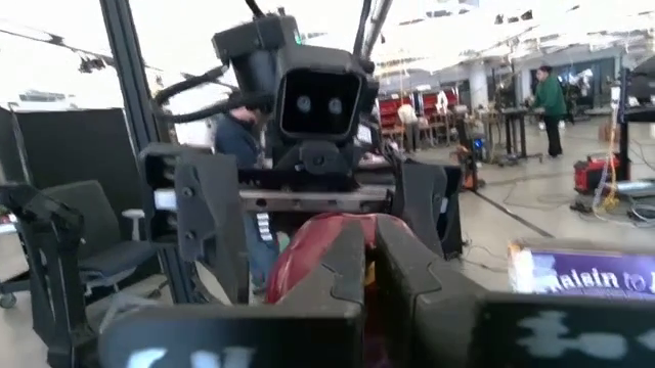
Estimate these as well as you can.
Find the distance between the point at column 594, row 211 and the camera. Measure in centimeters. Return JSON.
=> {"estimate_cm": 357.9}
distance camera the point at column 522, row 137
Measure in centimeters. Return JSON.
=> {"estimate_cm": 582.0}
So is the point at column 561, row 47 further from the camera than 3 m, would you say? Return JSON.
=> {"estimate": true}
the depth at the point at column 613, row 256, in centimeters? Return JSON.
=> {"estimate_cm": 36.1}
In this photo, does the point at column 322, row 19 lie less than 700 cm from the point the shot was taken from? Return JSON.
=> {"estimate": true}
